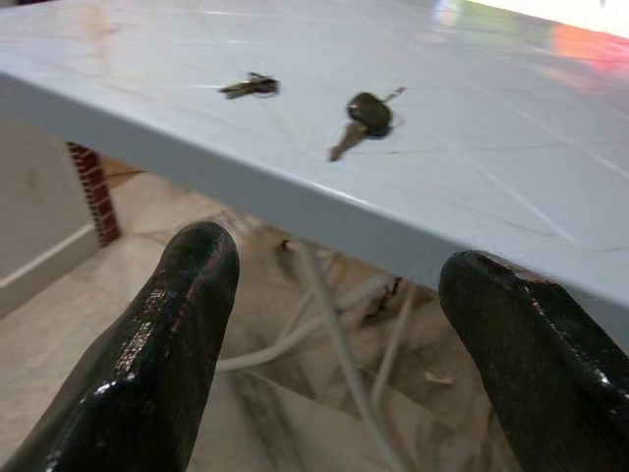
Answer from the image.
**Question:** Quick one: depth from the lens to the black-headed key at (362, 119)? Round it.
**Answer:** About 28 cm.

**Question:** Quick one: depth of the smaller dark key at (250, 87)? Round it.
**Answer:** About 32 cm.

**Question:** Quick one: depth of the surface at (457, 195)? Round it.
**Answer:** About 24 cm.

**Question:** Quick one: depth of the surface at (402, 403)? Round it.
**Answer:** About 91 cm.

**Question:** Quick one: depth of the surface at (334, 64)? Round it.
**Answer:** About 39 cm.

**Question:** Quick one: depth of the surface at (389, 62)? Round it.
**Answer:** About 42 cm.

